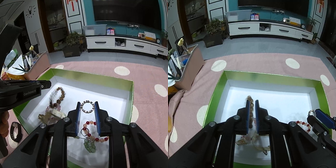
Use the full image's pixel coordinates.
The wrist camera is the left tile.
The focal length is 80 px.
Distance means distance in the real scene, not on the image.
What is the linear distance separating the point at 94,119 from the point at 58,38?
3.564 metres

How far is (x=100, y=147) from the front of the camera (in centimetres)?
13.0

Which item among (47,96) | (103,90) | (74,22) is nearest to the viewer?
(103,90)

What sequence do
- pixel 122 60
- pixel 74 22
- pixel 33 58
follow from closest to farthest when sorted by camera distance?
1. pixel 33 58
2. pixel 122 60
3. pixel 74 22

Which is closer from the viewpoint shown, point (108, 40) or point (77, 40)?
point (108, 40)

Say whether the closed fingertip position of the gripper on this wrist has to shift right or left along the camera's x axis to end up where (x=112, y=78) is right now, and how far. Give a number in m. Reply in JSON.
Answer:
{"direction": "right", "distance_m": 0.061}

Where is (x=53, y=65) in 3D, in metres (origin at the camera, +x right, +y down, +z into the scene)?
(-0.190, -0.115, 0.465)

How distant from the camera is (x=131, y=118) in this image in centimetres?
16.6

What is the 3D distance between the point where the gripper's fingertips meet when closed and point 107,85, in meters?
0.101

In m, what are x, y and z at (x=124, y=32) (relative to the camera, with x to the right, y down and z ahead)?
(0.921, -1.202, 1.396)

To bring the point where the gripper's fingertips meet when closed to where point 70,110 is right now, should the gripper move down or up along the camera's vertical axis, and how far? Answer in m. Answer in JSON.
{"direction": "down", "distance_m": 0.039}

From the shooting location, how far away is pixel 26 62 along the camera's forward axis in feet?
1.177

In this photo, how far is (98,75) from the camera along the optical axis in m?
0.199

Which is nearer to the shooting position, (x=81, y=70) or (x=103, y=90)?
(x=103, y=90)

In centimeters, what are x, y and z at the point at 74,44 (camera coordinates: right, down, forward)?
(-21.0, -88.3, 163.2)

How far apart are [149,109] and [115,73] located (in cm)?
19.8

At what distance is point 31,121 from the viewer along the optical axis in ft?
0.646

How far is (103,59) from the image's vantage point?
1381mm

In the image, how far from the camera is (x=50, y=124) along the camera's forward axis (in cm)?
18.6

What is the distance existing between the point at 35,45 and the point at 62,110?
0.429 m

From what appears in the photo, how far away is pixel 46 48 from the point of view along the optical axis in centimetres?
227.0

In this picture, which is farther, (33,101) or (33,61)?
(33,61)

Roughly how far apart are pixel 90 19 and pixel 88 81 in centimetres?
190.9

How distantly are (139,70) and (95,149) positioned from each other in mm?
360

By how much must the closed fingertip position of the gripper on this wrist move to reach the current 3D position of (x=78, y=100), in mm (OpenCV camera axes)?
(-25, 13, 112)

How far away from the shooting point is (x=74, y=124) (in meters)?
0.073

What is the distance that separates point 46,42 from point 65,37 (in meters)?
1.437
